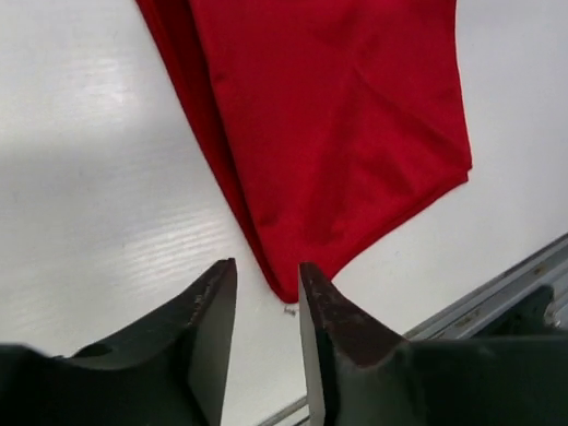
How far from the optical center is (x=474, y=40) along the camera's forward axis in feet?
1.296

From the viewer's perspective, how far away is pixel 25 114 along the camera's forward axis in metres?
0.199

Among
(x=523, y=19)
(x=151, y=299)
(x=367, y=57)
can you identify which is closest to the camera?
(x=151, y=299)

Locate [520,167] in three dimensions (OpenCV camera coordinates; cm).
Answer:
(26.0, -5.0, 46.9)

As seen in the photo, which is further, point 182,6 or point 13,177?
point 182,6

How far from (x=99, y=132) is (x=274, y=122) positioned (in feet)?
0.348

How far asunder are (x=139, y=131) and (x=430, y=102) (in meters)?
0.250

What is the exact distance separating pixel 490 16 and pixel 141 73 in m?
0.344

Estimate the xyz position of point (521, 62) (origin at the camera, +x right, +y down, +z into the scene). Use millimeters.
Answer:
(248, -157, 446)

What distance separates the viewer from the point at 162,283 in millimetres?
247

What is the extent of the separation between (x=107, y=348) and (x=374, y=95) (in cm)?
29.4

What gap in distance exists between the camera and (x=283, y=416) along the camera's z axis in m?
0.309

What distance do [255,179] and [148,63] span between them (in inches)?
3.54

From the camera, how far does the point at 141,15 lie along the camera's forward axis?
0.224 metres

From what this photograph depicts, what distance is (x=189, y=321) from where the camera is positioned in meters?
0.090

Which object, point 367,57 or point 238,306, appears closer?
point 238,306

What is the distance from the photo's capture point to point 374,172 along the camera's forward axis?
33.3 centimetres

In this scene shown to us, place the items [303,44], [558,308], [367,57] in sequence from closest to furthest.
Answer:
[303,44] → [367,57] → [558,308]

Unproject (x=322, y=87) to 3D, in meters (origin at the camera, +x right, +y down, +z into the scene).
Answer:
(0.027, -0.086, 0.296)

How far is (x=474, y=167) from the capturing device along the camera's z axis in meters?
0.417

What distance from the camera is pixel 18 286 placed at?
0.204 metres

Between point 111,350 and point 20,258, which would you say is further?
point 20,258

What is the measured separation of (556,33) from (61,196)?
53.5 centimetres
